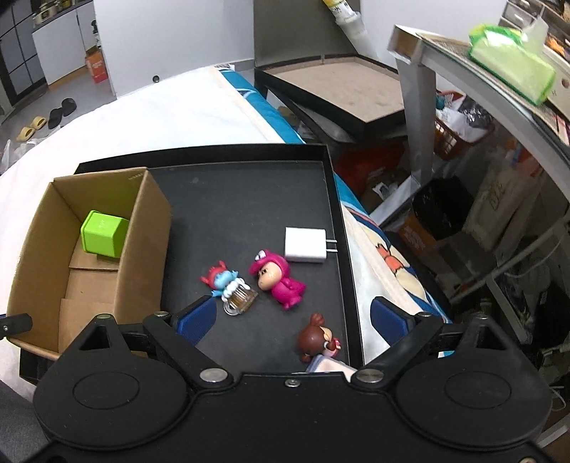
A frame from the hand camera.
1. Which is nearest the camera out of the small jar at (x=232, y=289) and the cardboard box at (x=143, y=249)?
The cardboard box sits closer.
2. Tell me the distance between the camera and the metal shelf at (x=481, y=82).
The metal shelf at (x=481, y=82) sits about 7.0 inches away.
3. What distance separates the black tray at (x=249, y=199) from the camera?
Roughly 13.9 inches from the viewpoint.
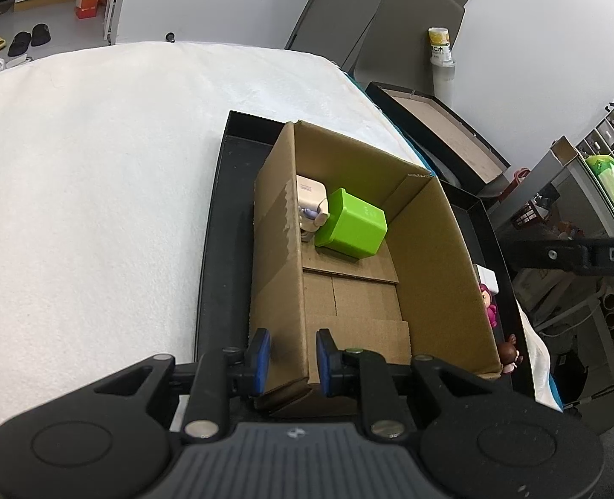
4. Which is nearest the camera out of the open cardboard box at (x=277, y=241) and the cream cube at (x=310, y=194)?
The open cardboard box sits closer.
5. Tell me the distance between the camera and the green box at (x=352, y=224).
The green box at (x=352, y=224) sits about 10.7 inches away.
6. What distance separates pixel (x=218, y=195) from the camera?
Roughly 11.6 inches from the viewpoint.
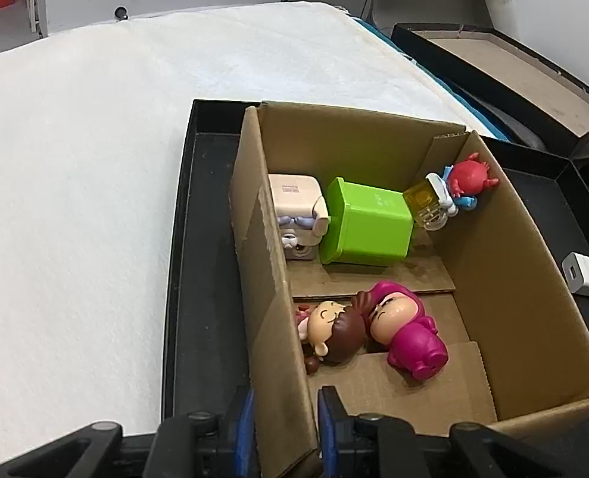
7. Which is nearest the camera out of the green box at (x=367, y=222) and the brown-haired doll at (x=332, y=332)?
The brown-haired doll sits closer.
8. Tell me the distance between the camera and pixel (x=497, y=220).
Pixel (x=497, y=220) sits about 10.4 inches away.
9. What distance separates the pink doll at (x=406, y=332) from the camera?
Roughly 9.5 inches from the viewpoint.
